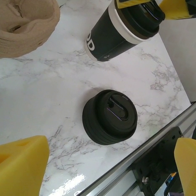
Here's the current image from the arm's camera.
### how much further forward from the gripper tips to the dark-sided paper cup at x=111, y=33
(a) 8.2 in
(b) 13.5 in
a

